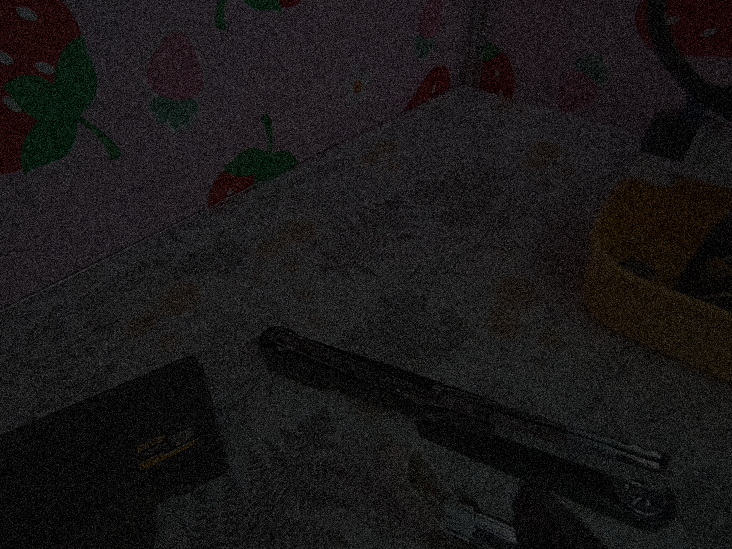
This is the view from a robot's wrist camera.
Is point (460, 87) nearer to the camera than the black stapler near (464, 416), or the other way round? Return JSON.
{"answer": "black stapler near (464, 416)"}
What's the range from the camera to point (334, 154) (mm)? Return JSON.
{"answer_mm": 591}
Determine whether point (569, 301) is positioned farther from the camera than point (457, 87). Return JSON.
{"answer": false}
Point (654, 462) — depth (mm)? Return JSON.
{"answer_mm": 244}
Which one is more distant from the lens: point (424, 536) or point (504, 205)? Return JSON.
{"answer": "point (504, 205)"}
